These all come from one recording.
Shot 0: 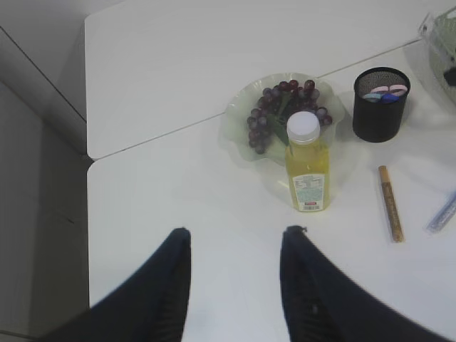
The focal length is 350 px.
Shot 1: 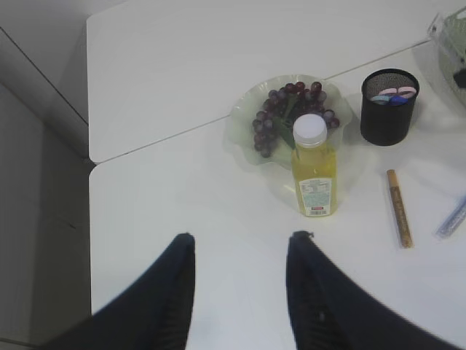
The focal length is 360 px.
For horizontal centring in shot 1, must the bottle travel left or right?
left
